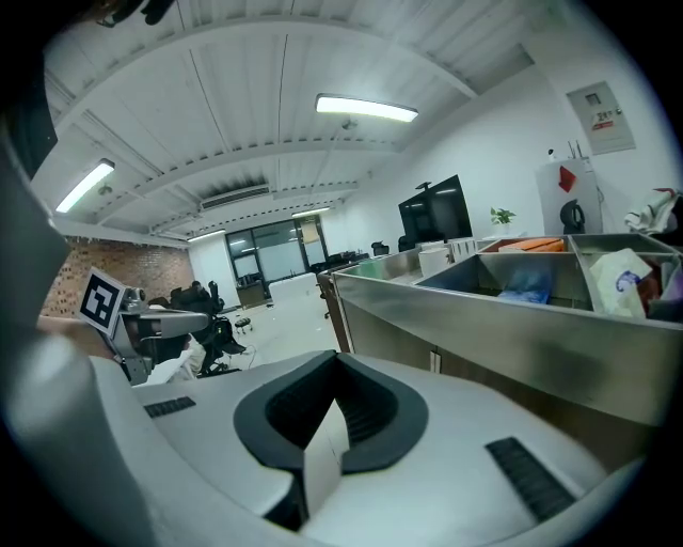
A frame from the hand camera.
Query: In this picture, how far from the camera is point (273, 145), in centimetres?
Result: 192 centimeters.
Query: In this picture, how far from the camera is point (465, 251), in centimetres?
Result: 39 centimeters.
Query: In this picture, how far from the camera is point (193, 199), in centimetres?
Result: 246 centimeters.
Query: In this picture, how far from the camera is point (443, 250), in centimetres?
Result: 34 centimeters.
